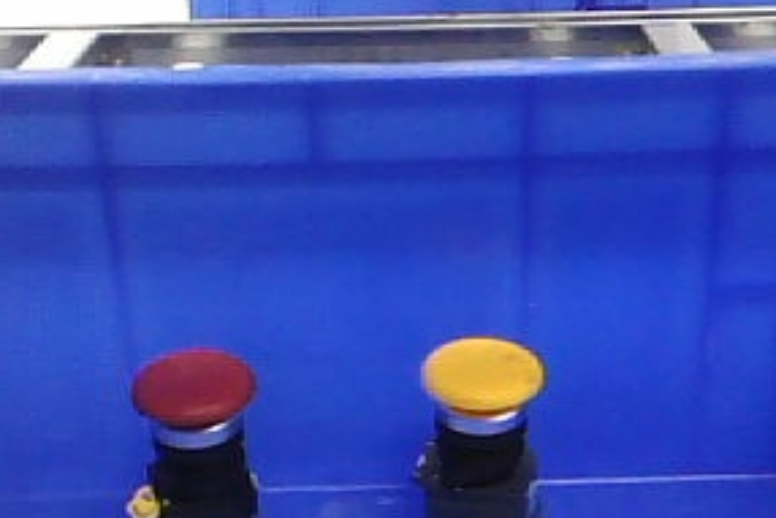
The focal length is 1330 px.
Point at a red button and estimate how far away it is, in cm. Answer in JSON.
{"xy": [185, 389], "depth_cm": 39.5}
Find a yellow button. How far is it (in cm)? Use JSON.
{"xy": [476, 375], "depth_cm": 39.4}
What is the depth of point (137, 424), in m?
0.455
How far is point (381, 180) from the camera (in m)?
0.417
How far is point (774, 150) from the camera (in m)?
0.414
